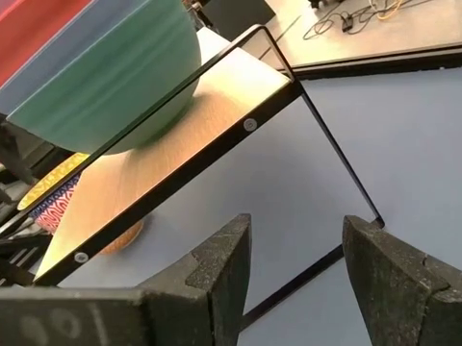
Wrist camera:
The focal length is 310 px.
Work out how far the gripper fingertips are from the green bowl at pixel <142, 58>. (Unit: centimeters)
15.3
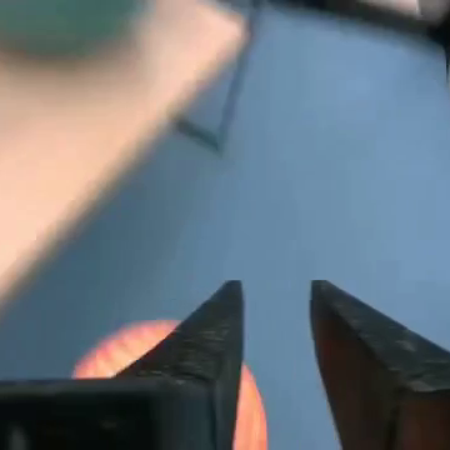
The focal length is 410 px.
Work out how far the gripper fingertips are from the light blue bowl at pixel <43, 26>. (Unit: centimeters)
19.1
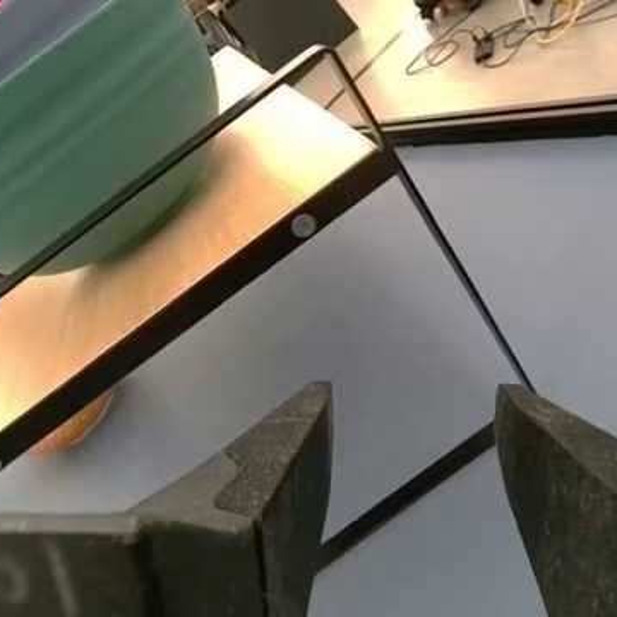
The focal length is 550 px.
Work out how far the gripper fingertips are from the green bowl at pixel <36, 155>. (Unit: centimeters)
15.5
